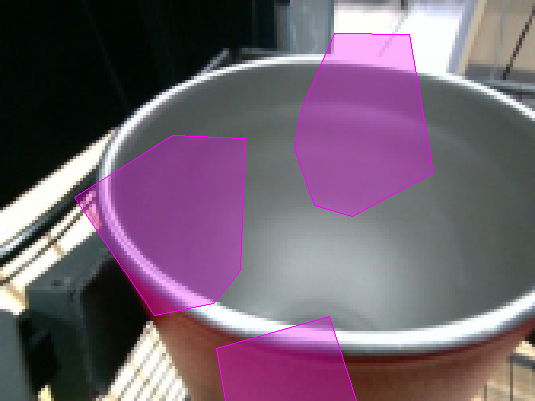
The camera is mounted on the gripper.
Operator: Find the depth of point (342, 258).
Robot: 0.132 meters.
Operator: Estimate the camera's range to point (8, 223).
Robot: 0.326 meters.
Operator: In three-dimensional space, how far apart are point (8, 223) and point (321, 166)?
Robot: 0.319 meters.
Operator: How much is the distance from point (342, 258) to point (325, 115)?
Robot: 0.054 meters.
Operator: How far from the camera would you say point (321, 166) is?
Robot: 0.118 meters.
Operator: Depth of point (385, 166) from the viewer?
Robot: 0.109 meters.
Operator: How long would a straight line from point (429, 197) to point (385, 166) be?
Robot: 0.016 meters.
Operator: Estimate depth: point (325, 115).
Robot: 0.106 meters.
